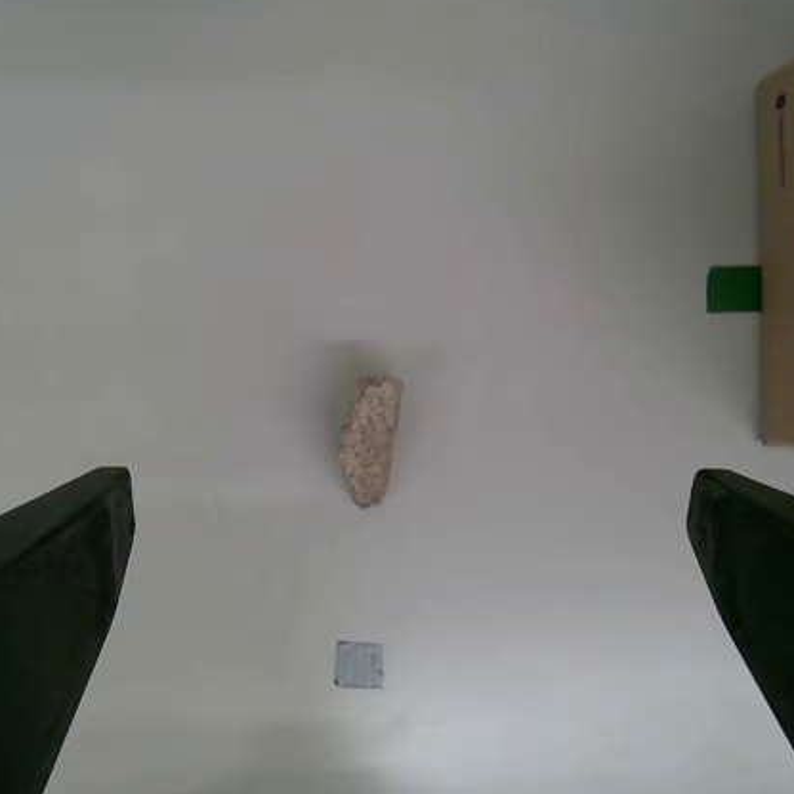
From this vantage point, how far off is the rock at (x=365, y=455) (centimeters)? 36.6cm
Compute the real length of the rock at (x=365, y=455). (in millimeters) 65mm
